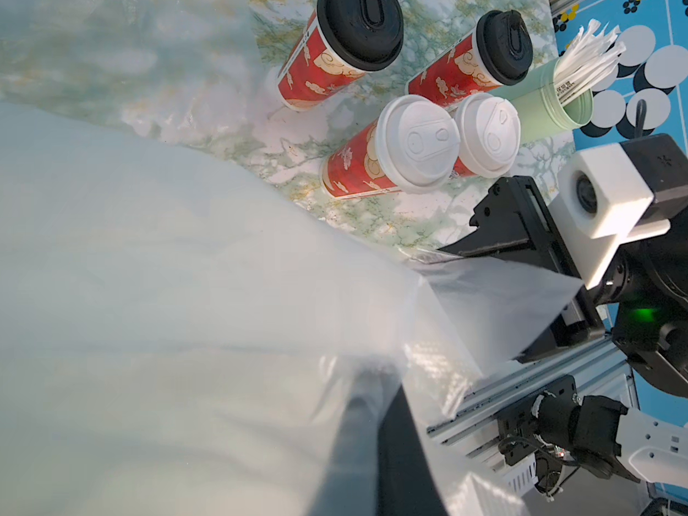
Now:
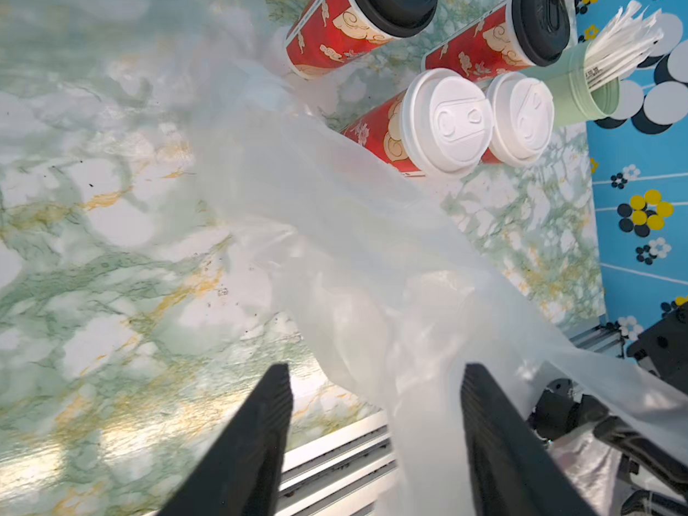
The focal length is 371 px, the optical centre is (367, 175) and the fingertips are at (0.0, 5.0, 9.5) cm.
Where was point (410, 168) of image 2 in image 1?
[389, 184]
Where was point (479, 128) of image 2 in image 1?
[446, 144]
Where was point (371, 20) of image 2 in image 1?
[344, 59]
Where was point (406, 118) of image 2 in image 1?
[380, 141]
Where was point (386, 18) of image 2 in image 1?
[357, 56]
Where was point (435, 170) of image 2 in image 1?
[409, 185]
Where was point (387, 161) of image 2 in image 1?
[368, 180]
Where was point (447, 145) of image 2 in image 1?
[417, 162]
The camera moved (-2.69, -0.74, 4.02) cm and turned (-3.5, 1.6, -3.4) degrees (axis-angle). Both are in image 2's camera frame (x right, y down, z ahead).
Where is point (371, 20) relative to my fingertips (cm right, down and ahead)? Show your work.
In image 1: (344, 59)
Lens distortion: small
Without the rotation = (344, 59) rotated by (3.5, -1.6, 3.4) degrees = (341, 32)
Disparity in x = 341 − 371 = -30 px
Pixels from centre = 341 − 367 = -26 px
Depth = (focal length × move right − pixels from centre × move ahead) / disparity = (371 × (-2.69) − (-26) × 4.02) / (-30) = (-997.99 − (-104.52)) / (-30) = -893.47 / (-30) = 29.8 cm
Right of the camera ≈ 0.3 cm
Down from the camera ≈ -11.7 cm
From the fingertips = (right, down, depth) − fingertips = (0.3, -11.7, 29.8) − (0.0, 5.0, 9.5) = (0.3, -16.7, 20.3) cm
If I closed now, would that point be between the fingertips? no
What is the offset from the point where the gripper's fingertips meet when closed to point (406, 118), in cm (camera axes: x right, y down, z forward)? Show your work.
In image 1: (380, 141)
Lens distortion: small
Without the rotation = (380, 141) rotated by (3.5, -1.6, 3.4) degrees = (372, 119)
Disparity in x = 372 − 406 = -34 px
Pixels from centre = 372 − 367 = 5 px
Depth = (focal length × move right − pixels from centre × move ahead) / disparity = (371 × (-2.69) − 5 × 4.02) / (-34) = (-997.99 − 20.1) / (-34) = -1018.09 / (-34) = 29.9 cm
Right of the camera ≈ 3.2 cm
Down from the camera ≈ -4.3 cm
From the fingertips = (right, down, depth) − fingertips = (3.2, -4.3, 29.9) − (0.0, 5.0, 9.5) = (3.2, -9.3, 20.4) cm
If I closed now, would that point be between the fingertips? no
